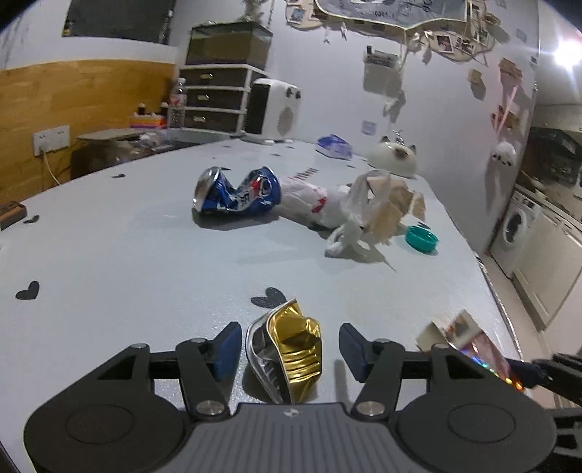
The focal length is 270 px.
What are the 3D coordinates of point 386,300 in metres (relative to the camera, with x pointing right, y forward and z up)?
(0.087, 0.238, -0.031)

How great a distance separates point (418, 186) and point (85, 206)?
84.6 cm

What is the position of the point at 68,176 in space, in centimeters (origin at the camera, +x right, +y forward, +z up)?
(-88.8, 76.9, 36.1)

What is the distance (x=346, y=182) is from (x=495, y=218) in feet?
2.726

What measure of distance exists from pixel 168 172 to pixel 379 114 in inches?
33.95

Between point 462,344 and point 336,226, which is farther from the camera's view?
point 336,226

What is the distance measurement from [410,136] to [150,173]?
3.104ft

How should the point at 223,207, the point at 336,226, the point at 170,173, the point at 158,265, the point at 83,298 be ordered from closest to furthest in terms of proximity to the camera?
1. the point at 83,298
2. the point at 158,265
3. the point at 223,207
4. the point at 336,226
5. the point at 170,173

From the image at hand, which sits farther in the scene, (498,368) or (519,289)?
(519,289)

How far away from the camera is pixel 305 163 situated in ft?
2.244

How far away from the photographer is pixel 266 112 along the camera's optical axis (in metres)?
0.772

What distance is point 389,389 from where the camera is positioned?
2.67 inches

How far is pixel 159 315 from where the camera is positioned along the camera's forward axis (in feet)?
0.570

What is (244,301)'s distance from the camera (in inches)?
8.06

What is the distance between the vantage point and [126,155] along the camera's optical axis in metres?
0.740

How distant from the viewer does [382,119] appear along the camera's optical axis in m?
0.927

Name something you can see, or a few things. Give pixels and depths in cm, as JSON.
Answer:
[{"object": "grey table", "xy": [127, 262], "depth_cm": 21.5}, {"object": "crushed gold can", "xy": [294, 349], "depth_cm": 13.6}]

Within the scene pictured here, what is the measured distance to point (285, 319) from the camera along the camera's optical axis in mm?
146
